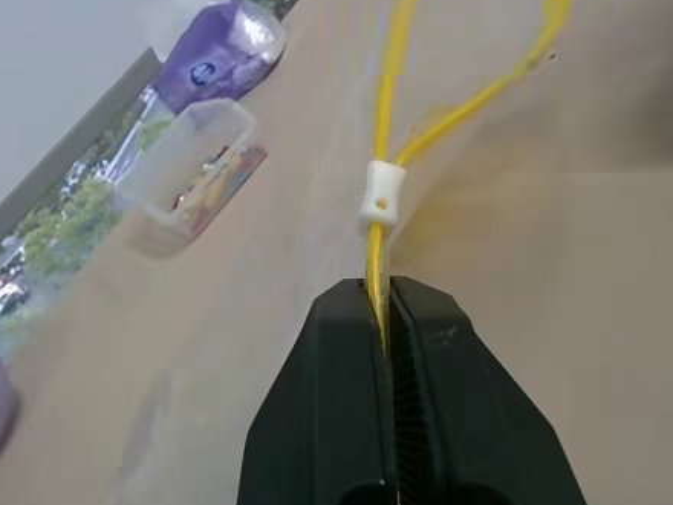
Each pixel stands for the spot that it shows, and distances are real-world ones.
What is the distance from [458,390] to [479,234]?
0.474 feet

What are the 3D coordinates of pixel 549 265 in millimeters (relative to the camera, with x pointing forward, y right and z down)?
(179, 63, 4)

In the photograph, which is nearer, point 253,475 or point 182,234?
point 253,475

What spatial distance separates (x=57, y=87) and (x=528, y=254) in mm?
598

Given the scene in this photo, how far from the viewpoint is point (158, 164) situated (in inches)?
17.55

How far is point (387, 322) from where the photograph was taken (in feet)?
0.292

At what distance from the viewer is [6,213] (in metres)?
0.626

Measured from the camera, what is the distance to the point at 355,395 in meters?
0.067

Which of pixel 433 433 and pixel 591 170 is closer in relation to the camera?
pixel 433 433

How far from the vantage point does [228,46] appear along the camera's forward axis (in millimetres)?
510

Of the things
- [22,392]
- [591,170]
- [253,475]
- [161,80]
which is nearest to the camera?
[253,475]

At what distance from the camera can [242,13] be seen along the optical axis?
1.679 feet

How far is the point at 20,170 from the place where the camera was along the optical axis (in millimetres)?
628

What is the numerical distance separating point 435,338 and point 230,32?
0.488 meters

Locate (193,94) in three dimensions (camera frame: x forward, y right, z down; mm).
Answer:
(514, -123, -136)

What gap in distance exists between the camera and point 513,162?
221mm

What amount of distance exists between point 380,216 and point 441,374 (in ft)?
0.131

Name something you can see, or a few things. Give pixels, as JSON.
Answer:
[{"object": "yellow strip", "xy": [473, 17]}]
